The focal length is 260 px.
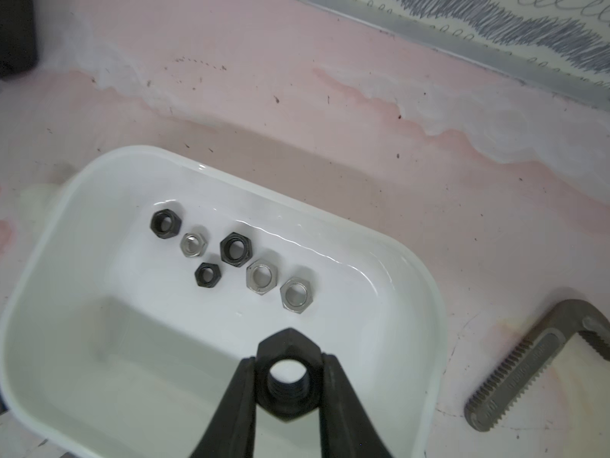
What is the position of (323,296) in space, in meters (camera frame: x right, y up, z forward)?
(0.013, -0.051, 0.209)

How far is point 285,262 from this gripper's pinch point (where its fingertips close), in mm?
119

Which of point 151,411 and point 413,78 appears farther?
point 413,78

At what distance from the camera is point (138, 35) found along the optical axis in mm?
246

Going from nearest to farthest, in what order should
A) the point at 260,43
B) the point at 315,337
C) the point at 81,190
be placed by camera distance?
the point at 81,190 → the point at 315,337 → the point at 260,43

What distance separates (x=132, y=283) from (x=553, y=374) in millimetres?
337

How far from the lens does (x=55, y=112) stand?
226mm

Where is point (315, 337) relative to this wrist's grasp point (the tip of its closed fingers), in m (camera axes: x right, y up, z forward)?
(0.015, -0.030, 0.108)

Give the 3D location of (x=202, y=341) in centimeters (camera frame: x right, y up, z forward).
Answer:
(-8.2, -8.3, 19.8)

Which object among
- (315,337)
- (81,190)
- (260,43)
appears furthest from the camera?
(260,43)

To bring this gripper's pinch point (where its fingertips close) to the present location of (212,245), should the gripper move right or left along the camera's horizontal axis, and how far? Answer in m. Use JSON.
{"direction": "left", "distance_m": 0.071}

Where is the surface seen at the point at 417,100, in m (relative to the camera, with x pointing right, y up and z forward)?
(0.104, 0.112, 0.249)

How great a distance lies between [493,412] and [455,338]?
0.158ft

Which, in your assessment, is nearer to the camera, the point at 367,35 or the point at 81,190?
the point at 81,190

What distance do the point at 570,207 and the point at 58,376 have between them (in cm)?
41.1

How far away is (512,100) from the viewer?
0.840 ft

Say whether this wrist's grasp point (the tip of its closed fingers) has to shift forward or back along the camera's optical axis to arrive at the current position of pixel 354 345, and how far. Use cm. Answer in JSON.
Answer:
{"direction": "forward", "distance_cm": 10.9}

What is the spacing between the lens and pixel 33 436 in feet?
0.596

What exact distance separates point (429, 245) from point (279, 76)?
199mm

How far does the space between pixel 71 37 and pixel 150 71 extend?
0.313 feet

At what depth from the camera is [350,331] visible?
206 mm

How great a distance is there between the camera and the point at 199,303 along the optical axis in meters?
0.203

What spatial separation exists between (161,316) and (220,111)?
0.580 feet

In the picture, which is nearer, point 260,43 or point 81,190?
point 81,190

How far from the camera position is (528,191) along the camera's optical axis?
0.782 feet

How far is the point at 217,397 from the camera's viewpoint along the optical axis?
0.192 m

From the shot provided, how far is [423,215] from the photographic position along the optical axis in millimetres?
227
